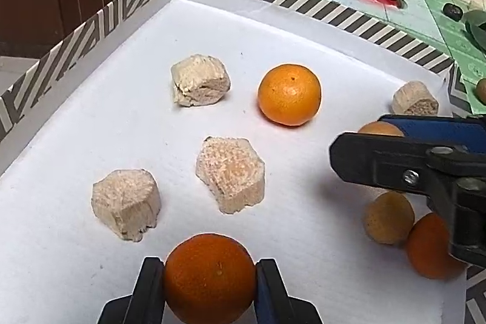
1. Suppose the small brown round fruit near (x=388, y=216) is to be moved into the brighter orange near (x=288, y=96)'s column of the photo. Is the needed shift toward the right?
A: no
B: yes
A
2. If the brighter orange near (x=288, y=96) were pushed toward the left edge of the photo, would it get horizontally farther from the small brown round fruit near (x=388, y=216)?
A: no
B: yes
B
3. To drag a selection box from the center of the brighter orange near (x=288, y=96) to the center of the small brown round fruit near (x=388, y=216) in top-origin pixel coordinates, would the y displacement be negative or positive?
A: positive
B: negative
A
